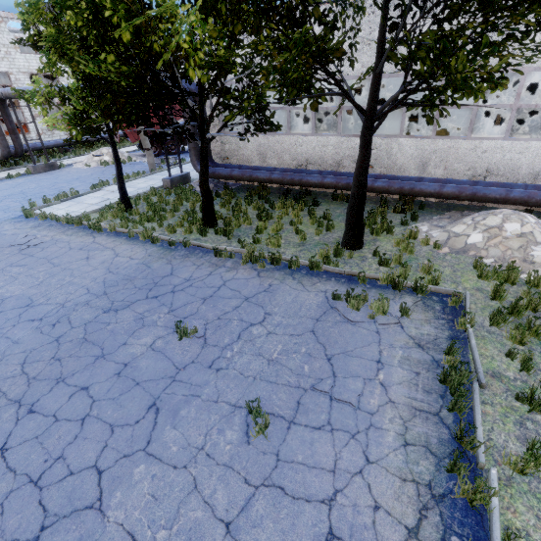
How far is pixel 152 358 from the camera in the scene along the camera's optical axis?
650cm

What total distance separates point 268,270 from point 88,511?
20.8 ft

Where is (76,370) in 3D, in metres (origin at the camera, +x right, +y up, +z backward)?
(-3.76, -1.94, -6.31)

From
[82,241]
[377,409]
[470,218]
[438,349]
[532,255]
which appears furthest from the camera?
[82,241]

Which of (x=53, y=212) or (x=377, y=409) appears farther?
(x=53, y=212)

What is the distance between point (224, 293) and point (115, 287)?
3156 mm

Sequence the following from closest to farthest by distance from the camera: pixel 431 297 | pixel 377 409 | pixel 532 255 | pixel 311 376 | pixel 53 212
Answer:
pixel 377 409 < pixel 311 376 < pixel 431 297 < pixel 532 255 < pixel 53 212

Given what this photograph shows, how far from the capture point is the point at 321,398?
548 cm

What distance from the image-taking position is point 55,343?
702cm

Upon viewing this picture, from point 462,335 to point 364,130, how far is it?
231 inches

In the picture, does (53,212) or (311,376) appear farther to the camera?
(53,212)

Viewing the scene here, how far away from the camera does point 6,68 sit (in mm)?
27705

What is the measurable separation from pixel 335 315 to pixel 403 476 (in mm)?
3533

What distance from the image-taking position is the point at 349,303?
746 centimetres

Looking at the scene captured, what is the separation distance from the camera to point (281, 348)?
655 cm

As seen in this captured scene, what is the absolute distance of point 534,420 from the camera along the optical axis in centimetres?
491

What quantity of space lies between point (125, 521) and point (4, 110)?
95.3ft

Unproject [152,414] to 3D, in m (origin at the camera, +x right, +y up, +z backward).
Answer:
(-1.96, -2.38, -5.40)

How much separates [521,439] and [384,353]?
2.34 meters

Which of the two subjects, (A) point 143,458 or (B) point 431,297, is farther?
(B) point 431,297

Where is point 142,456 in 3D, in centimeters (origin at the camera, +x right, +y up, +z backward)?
(-188, -272, -480)

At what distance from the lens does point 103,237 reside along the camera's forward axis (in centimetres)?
1200

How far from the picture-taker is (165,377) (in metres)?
6.05
